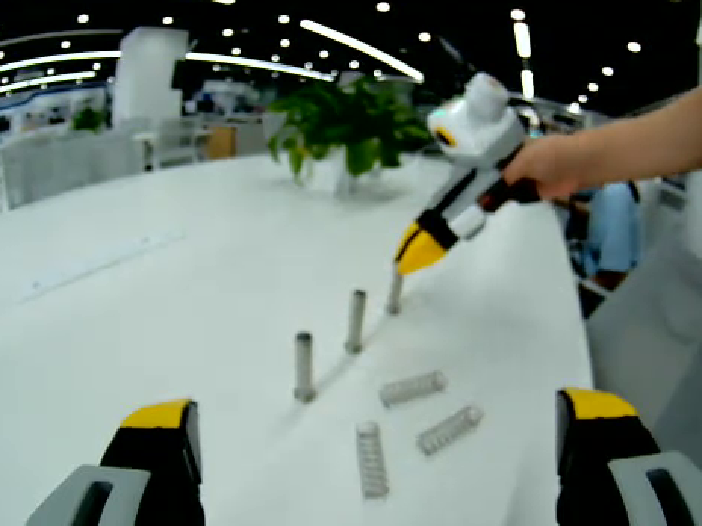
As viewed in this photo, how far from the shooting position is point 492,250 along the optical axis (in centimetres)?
54.1

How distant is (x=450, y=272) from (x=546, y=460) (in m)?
0.302

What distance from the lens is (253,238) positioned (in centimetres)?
48.2

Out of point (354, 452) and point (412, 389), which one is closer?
point (354, 452)

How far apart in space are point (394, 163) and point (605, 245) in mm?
835

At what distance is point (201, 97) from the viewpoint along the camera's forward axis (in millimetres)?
4666

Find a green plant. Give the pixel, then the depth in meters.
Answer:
[345,124], 0.657 meters

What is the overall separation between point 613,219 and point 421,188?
2.386 feet

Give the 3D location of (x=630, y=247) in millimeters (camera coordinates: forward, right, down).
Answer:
(779, 936, -44)

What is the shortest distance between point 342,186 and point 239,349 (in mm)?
567

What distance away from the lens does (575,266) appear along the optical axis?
96.6 cm

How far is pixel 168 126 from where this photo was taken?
2.505 metres

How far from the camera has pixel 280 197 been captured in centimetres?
70.7

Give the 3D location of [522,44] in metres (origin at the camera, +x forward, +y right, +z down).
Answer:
(3.531, 2.566, -3.333)

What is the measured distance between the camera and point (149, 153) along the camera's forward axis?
245.8 cm

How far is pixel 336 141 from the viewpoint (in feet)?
2.171

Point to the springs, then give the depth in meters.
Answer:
[374, 460], 0.177 meters

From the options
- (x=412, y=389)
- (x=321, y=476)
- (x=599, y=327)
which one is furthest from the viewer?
(x=599, y=327)

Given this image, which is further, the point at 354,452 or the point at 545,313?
the point at 545,313
